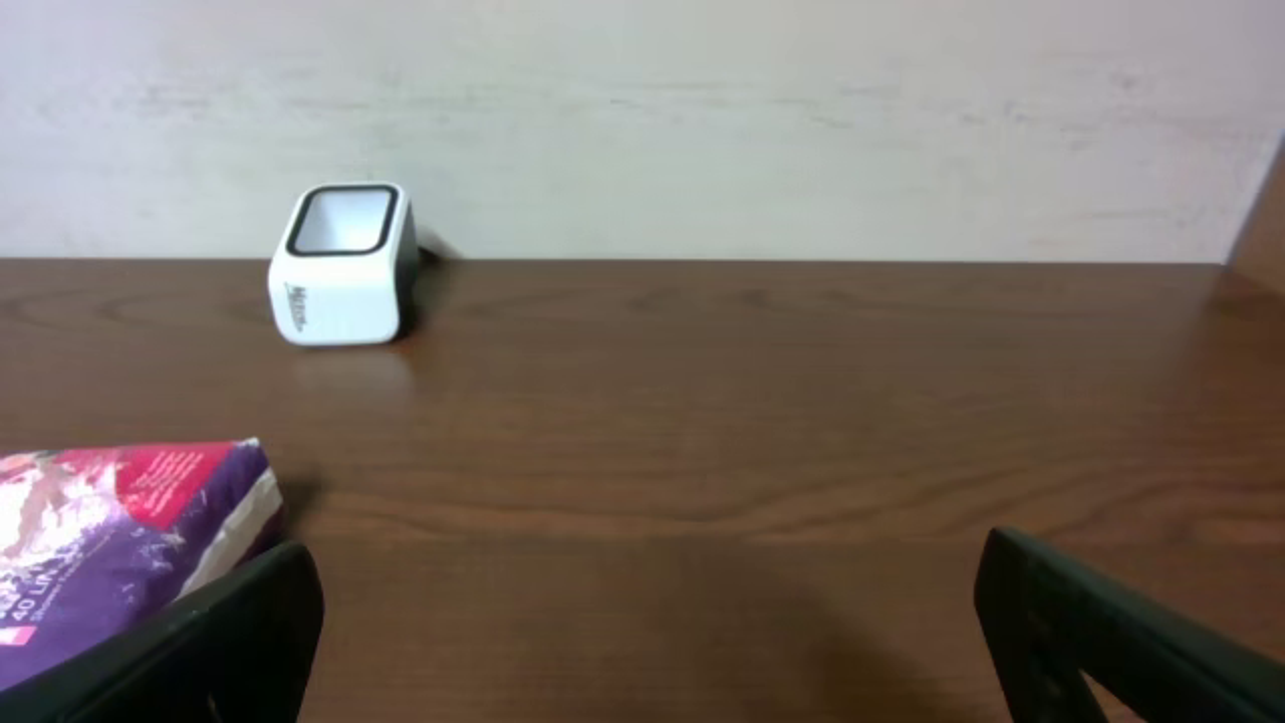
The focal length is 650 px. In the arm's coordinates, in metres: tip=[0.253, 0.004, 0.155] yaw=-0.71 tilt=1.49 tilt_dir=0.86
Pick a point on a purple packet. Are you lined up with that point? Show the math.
Purple packet: at (131, 521)
Going straight down, the gripper lands: below the picture
Gap right in the picture ≈ -0.197 m
Gap up in the picture ≈ 0.120 m
Picture right, in the arm's axes = (cos(yaw), sin(yaw)) = (cos(-0.71), sin(-0.71)) = (0.758, -0.652)
Picture up, in the arm's axes = (-sin(yaw), cos(yaw)) = (0.652, 0.758)
Move = gap right * picture right + gap up * picture up = -0.197 * (0.758, -0.652) + 0.120 * (0.652, 0.758) = (-0.071, 0.219) m
Target = tip + move = (0.253, 0.004) + (-0.071, 0.219) = (0.182, 0.223) m
Distance to move = sqrt((-0.071)^2 + 0.219^2) = 0.230 m
Lined up (within 0.02 m)? 0.230 >= 0.02, so no
